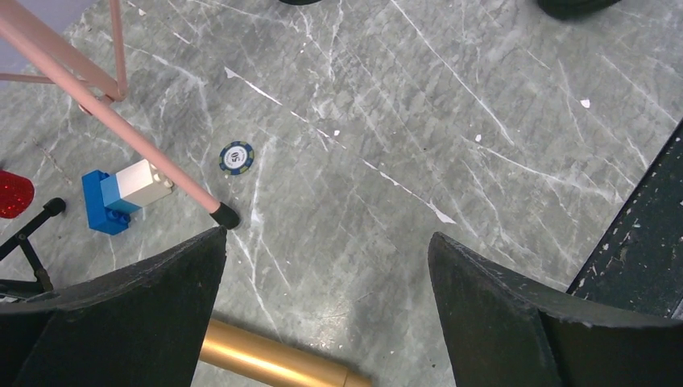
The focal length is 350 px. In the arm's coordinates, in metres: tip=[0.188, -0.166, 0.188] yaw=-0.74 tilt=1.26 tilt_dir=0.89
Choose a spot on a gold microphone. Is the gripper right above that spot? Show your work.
Gold microphone: at (274, 362)
Where the gripper would land: (367, 285)
Gap right in the picture ≈ -0.074 m
Gap up in the picture ≈ -0.064 m
Picture right, in the arm's axes = (cos(yaw), sin(yaw)) = (cos(-0.74), sin(-0.74)) = (0.738, -0.674)
Picture up, in the arm's axes = (-sin(yaw), cos(yaw)) = (0.674, 0.738)
Move = gap right × picture right + gap up × picture up = -0.074 × (0.738, -0.674) + (-0.064) × (0.674, 0.738) = (-0.098, 0.003) m
Target = tip + move = (0.188, -0.166) + (-0.098, 0.003) = (0.090, -0.163) m
Length of the move = √((-0.098)² + 0.003²) = 0.098 m
Lined up (within 0.02 m)? 0.098 ≥ 0.02, so no
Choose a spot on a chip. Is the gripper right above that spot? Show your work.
Chip: at (237, 158)
Where the gripper would land: (367, 285)
Gap right in the picture ≈ -0.139 m
Gap up in the picture ≈ 0.134 m
Picture right, in the arm's axes = (cos(yaw), sin(yaw)) = (cos(-0.74), sin(-0.74)) = (0.738, -0.674)
Picture up, in the arm's axes = (-sin(yaw), cos(yaw)) = (0.674, 0.738)
Move = gap right × picture right + gap up × picture up = -0.139 × (0.738, -0.674) + 0.134 × (0.674, 0.738) = (-0.012, 0.193) m
Target = tip + move = (0.188, -0.166) + (-0.012, 0.193) = (0.176, 0.027) m
Length of the move = √((-0.012)² + 0.193²) = 0.193 m
Lined up (within 0.02 m)? 0.193 ≥ 0.02, so no
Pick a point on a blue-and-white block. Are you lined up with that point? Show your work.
Blue-and-white block: at (124, 193)
Where the gripper would land: (367, 285)
Gap right in the picture ≈ -0.246 m
Gap up in the picture ≈ 0.088 m
Picture right, in the arm's axes = (cos(yaw), sin(yaw)) = (cos(-0.74), sin(-0.74)) = (0.738, -0.674)
Picture up, in the arm's axes = (-sin(yaw), cos(yaw)) = (0.674, 0.738)
Move = gap right × picture right + gap up × picture up = -0.246 × (0.738, -0.674) + 0.088 × (0.674, 0.738) = (-0.122, 0.231) m
Target = tip + move = (0.188, -0.166) + (-0.122, 0.231) = (0.066, 0.065) m
Length of the move = √((-0.122)² + 0.231²) = 0.261 m
Lined up (within 0.02 m)? 0.261 ≥ 0.02, so no
